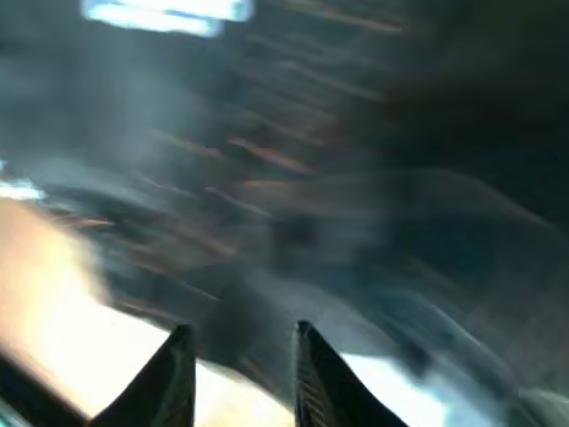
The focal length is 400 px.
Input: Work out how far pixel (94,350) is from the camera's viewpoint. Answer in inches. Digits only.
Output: 7.5
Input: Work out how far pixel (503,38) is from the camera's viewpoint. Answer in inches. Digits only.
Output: 4.0
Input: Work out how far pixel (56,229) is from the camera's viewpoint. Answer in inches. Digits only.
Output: 6.5
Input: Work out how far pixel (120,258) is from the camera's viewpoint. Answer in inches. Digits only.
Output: 6.4
